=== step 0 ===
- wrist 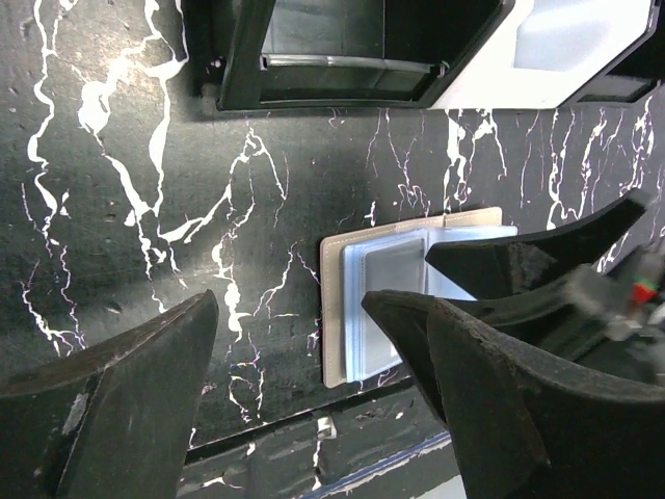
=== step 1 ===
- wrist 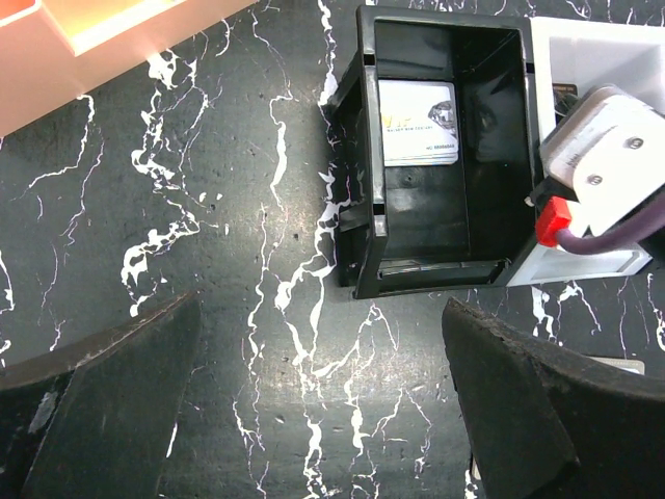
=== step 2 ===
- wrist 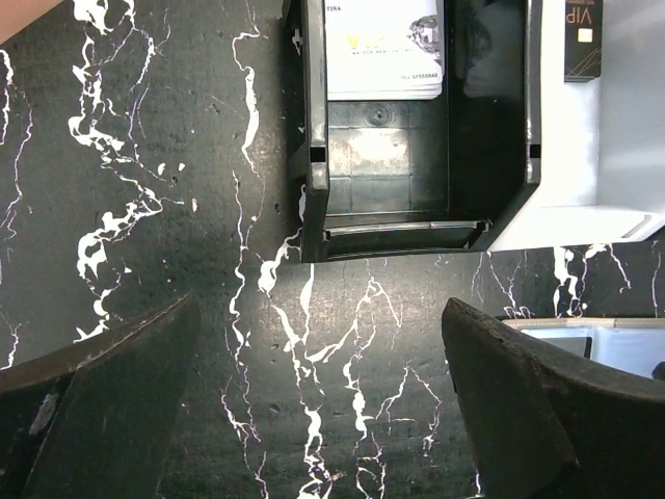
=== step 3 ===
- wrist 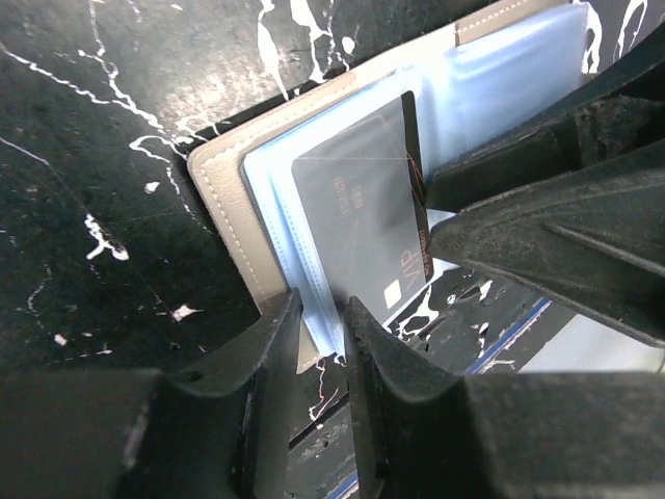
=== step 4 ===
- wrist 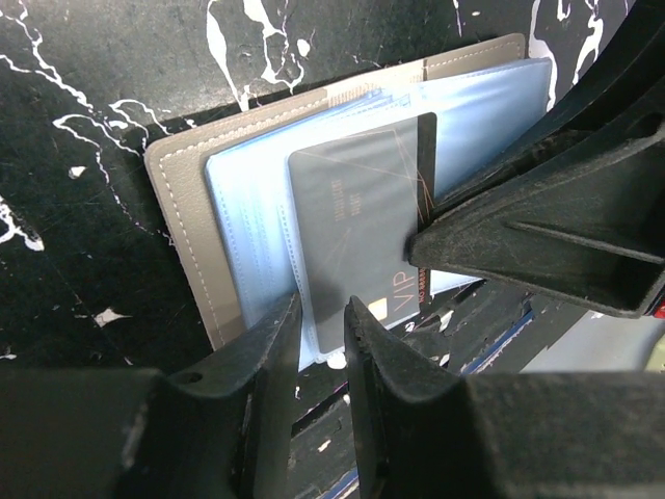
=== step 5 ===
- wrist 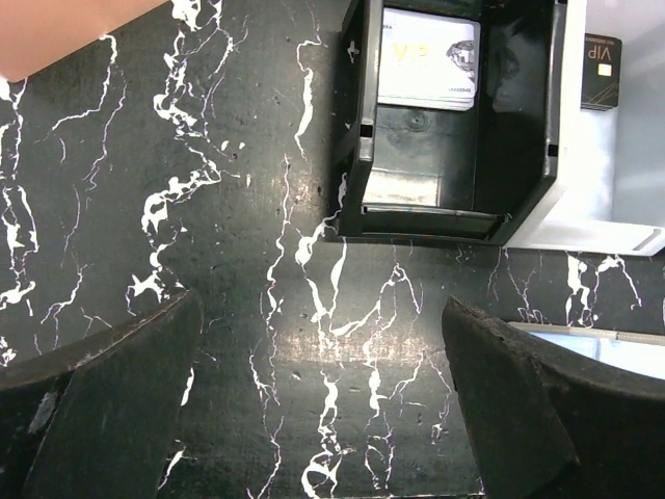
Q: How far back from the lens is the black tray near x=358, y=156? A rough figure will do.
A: about 22 cm
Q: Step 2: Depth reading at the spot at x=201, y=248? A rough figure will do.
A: about 25 cm
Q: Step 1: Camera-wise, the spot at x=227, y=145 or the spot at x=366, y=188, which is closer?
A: the spot at x=366, y=188
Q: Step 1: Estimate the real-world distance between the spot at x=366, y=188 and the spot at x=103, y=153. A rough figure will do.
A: about 18 cm
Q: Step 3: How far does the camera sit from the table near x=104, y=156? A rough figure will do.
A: about 10 cm
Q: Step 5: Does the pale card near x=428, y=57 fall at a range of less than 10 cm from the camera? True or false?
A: false
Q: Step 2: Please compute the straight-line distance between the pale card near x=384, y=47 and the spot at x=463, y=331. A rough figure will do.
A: about 20 cm
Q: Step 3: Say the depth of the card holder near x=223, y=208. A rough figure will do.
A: about 12 cm
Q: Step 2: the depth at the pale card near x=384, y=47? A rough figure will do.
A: about 25 cm
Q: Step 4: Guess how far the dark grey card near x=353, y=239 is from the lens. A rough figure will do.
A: about 14 cm
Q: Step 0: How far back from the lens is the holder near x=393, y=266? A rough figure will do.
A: about 27 cm
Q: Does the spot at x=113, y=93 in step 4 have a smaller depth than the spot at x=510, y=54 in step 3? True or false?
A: true
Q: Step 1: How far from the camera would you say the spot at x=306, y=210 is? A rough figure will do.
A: about 31 cm
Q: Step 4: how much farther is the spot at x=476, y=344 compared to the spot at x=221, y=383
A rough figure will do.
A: about 19 cm
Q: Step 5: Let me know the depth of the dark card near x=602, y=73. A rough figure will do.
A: about 31 cm
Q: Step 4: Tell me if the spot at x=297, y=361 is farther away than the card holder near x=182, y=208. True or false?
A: true
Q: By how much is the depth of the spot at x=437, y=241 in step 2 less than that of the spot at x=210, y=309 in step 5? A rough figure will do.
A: 4 cm
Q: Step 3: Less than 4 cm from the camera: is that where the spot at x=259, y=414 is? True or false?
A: false
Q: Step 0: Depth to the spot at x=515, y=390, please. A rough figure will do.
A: about 8 cm
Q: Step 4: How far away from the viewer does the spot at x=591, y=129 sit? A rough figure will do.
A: about 14 cm
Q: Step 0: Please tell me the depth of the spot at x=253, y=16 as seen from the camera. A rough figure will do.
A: about 13 cm
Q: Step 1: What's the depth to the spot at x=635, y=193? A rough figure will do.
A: about 17 cm
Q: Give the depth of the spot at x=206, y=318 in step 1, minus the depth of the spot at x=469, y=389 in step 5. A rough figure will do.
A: 17 cm
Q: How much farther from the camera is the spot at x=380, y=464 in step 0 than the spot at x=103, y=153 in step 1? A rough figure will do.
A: 5 cm
